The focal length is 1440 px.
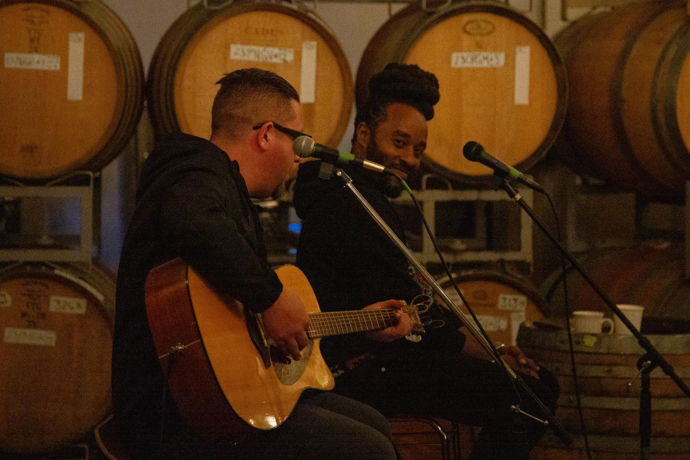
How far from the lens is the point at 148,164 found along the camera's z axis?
11.8 feet

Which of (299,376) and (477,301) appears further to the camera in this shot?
(477,301)

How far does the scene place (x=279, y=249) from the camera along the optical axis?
6711mm

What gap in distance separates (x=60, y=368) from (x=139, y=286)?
2788 mm

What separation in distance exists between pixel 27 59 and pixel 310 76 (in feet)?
3.90

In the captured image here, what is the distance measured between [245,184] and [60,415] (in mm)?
2637

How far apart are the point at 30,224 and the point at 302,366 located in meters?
3.91

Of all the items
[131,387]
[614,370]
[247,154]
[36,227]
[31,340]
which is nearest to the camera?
[131,387]

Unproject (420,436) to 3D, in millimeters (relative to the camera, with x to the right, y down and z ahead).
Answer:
(254, 697, 4867)

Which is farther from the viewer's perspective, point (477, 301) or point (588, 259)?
point (588, 259)

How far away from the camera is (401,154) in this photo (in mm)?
5262

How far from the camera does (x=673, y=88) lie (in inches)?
258

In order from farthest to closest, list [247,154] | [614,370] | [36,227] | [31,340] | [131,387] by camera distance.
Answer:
[36,227], [31,340], [614,370], [247,154], [131,387]

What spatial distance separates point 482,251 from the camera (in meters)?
6.76

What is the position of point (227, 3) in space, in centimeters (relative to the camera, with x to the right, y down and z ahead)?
(-49, -96, 609)

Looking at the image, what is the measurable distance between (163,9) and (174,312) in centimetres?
556

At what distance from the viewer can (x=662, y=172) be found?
6.87m

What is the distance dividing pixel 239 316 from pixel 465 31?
3.28 metres

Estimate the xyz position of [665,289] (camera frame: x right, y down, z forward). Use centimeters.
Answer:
(147, 27, 663)

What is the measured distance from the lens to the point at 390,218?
4.80 m

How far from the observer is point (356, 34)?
884 cm

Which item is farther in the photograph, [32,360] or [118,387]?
[32,360]

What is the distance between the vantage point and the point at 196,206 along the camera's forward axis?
324 cm
